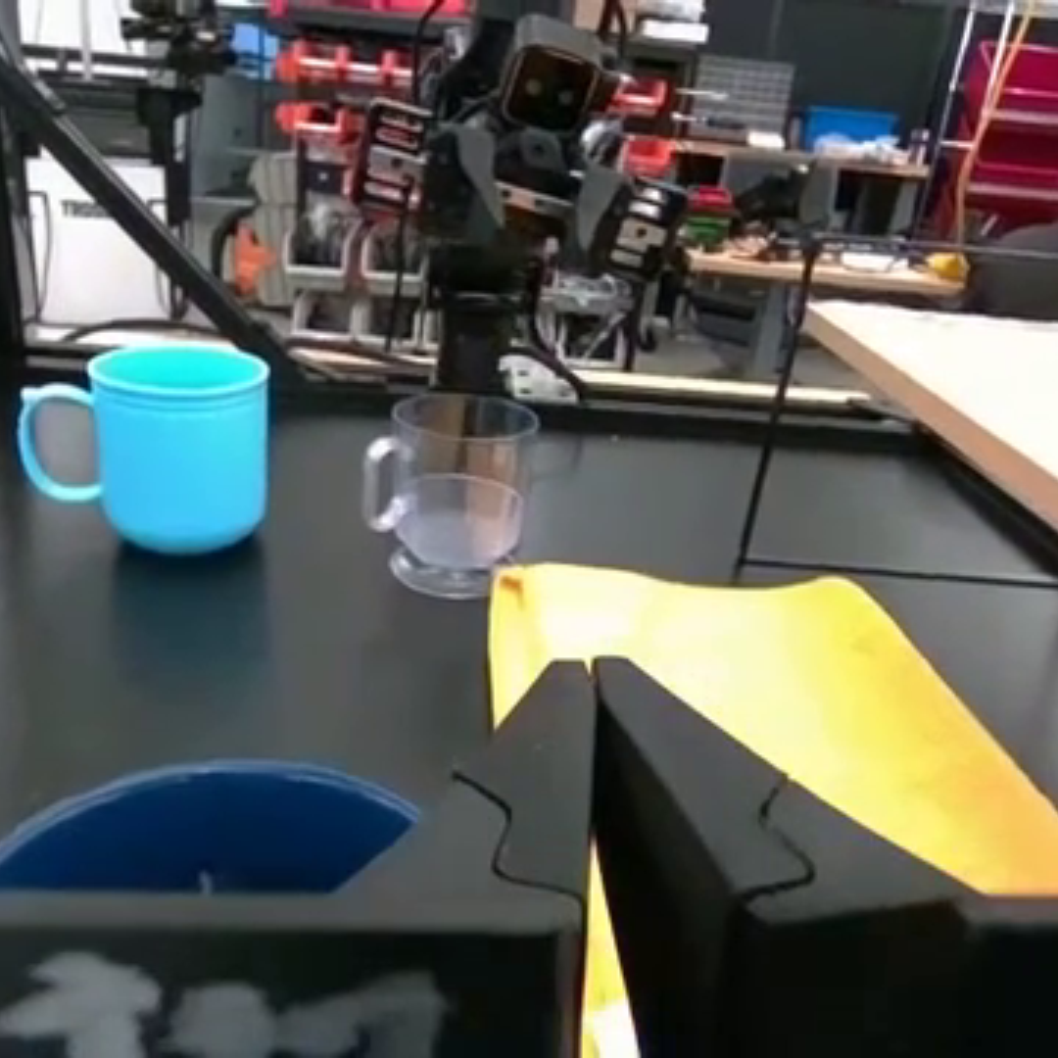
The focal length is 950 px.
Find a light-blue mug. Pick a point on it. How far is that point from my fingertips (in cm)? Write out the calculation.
Where the fingertips would meet: pixel (588, 688), depth ≈ 10.9 cm
Light-blue mug: pixel (171, 398), depth ≈ 44.9 cm
Ahead = object depth - fingertip depth = 44.9 - 10.9 = 34.0 cm
Right of the fingertips ≈ -16.5 cm
Down from the fingertips ≈ -8.0 cm
Straight-line distance = sqrt(ahead^2 + right^2 + down^2) = sqrt(34.0^2 + (-16.5)^2 + (-8.0)^2) = 38.6 cm
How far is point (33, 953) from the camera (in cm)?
3.4
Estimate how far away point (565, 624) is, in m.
0.44
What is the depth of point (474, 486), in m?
0.46
